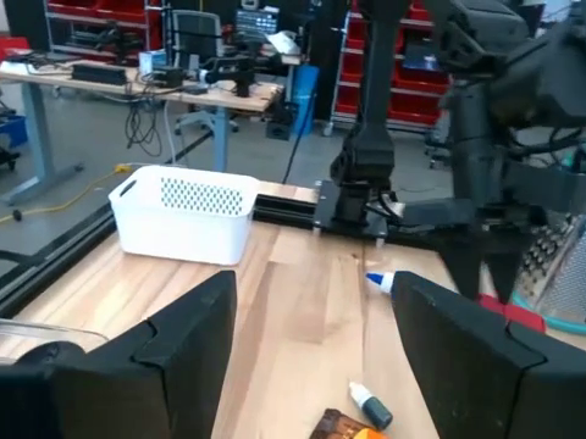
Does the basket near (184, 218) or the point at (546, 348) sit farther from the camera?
basket near (184, 218)
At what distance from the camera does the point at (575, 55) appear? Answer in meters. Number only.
0.296
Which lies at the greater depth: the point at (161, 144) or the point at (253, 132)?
point at (253, 132)
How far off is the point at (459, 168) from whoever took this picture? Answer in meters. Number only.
0.375
